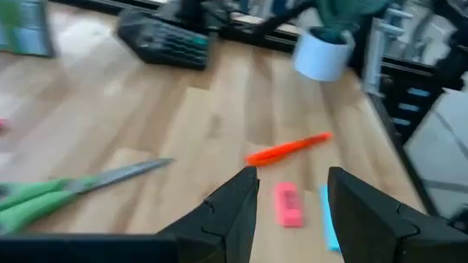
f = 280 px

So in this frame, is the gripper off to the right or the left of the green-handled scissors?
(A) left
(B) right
B
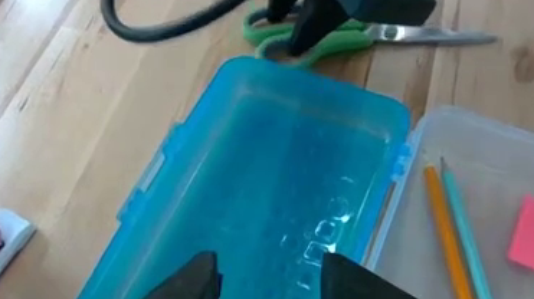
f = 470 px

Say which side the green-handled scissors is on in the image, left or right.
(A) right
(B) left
A
